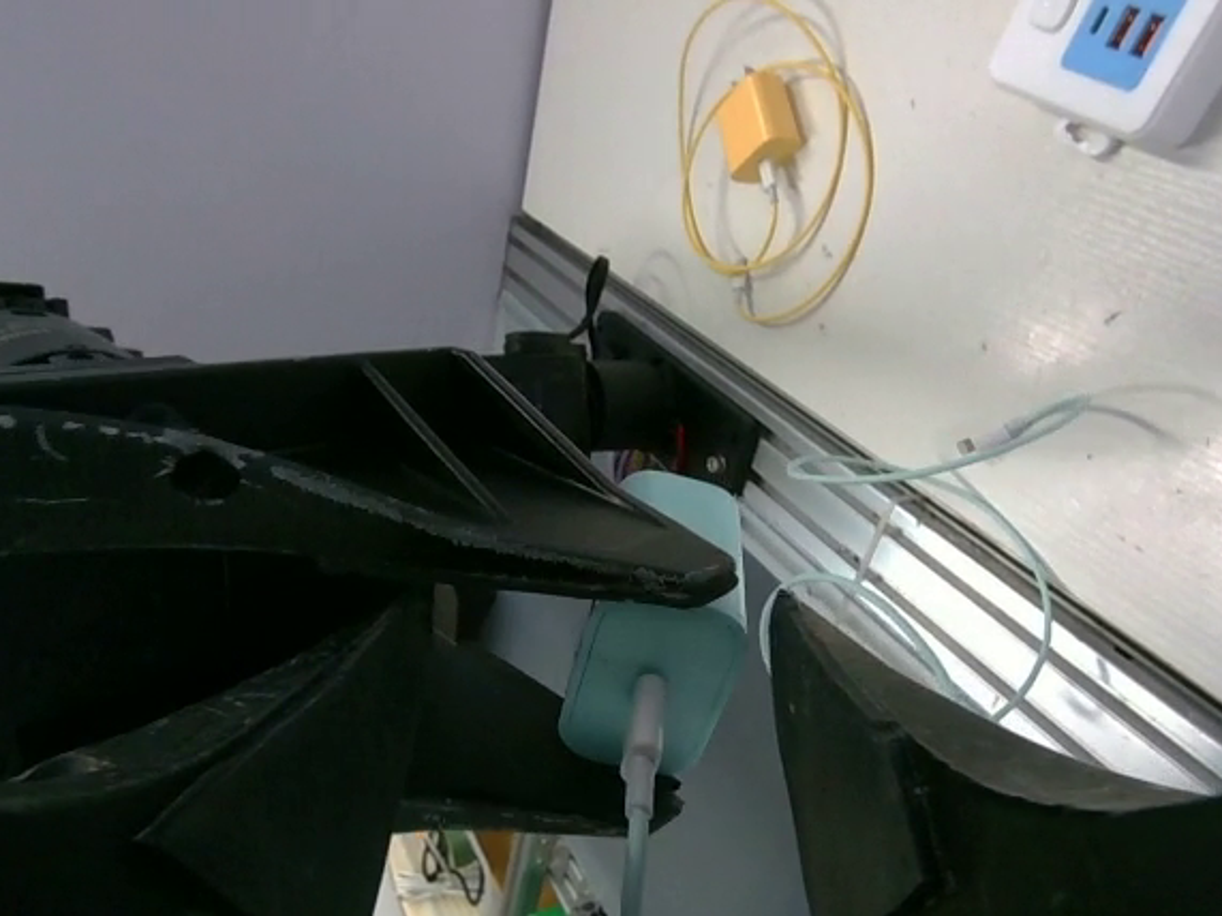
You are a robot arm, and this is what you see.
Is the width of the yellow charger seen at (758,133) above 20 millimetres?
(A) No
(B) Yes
B
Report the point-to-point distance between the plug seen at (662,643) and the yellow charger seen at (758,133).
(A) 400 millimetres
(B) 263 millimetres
A
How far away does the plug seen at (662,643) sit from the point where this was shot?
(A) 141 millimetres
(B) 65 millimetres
A
